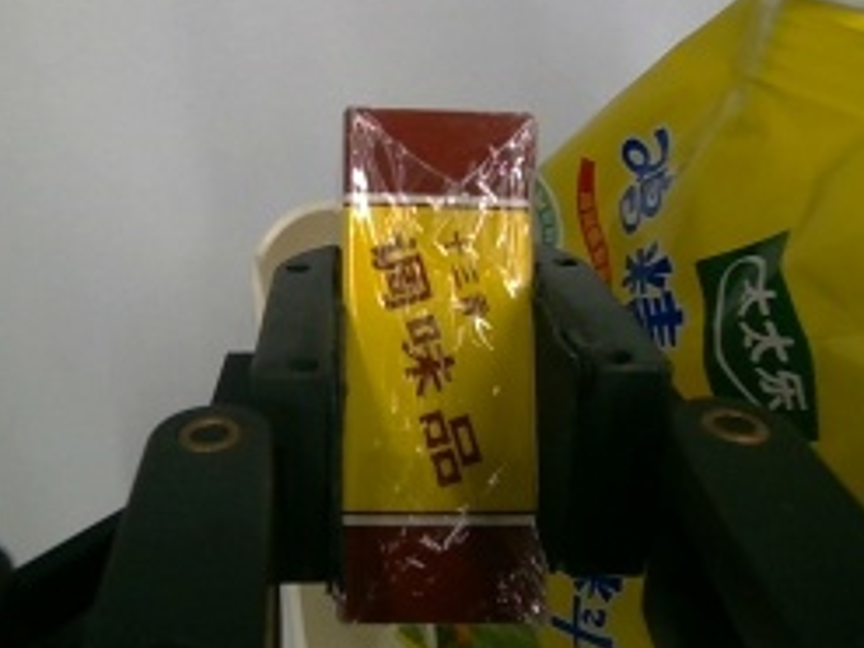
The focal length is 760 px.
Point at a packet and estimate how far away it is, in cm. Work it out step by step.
Location: (445, 562)
Opposite edges: (440, 113), (440, 621)
Span in the image = 621 - 113 = 508 px
Real span ≈ 6.0 cm
Depth = focal length × real span / span in the image = 760 × 6.0 / 508 = 9.0 cm
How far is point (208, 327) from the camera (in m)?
0.275
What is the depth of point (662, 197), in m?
0.145
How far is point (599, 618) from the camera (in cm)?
14.4
